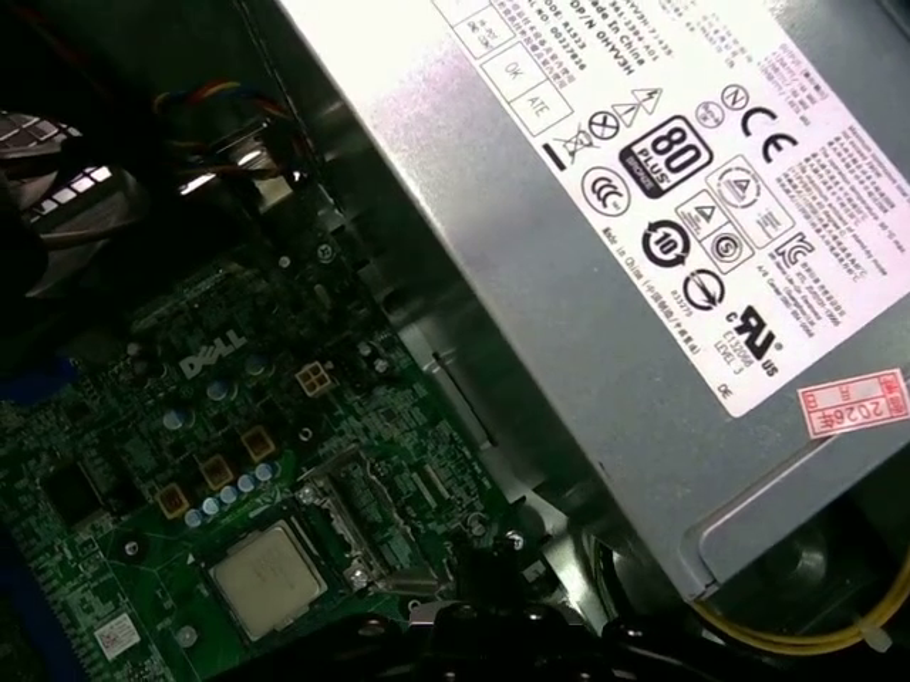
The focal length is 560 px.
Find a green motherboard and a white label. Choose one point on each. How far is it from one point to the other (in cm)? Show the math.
Green motherboard: pixel (245, 483), depth ~ 20.3 cm
White label: pixel (744, 199), depth ~ 8.0 cm
Difference in the image plane ~ 13.7 cm
Depth difference = 20.3 - 8.0 = 12.3 cm
Total distance = sqrt(difference in the image plane**2 + depth difference**2) = sqrt(13.7**2 + 12.3**2) = 18.4 cm
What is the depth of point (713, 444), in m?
0.075
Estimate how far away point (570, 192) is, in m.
0.080
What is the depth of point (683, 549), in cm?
7.3
